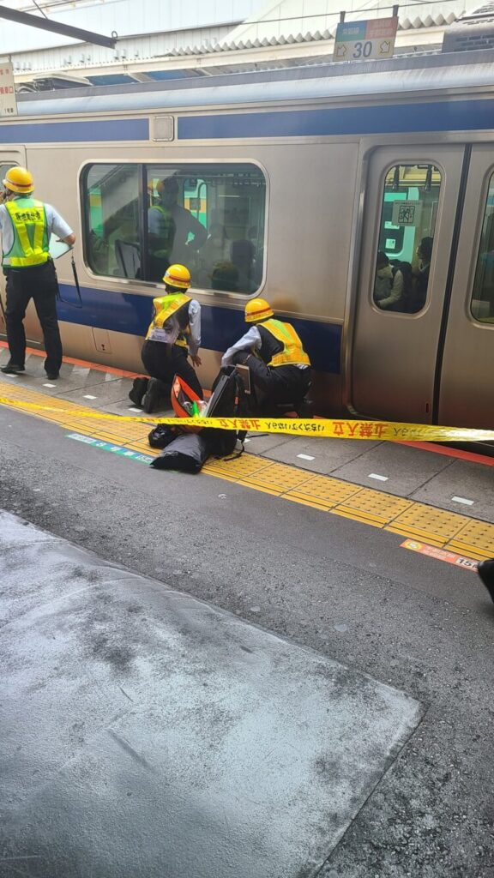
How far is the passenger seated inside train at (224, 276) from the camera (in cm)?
634.4
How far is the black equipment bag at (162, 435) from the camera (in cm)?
539.1
